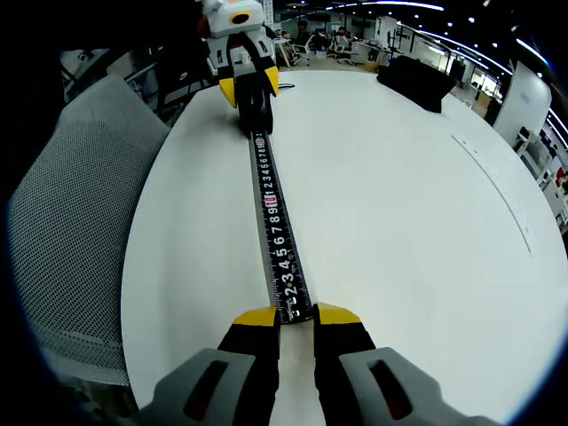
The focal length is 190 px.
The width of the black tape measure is 2.6 centimetres.
